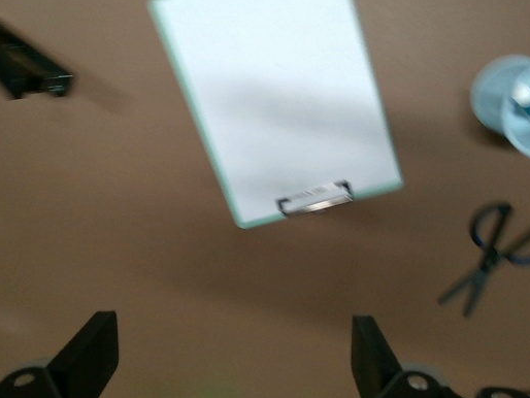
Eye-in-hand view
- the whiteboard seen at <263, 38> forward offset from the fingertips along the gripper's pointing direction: 33 cm
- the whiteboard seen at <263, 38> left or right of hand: right
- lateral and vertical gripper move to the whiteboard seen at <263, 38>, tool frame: 1 cm to the right, 19 cm up
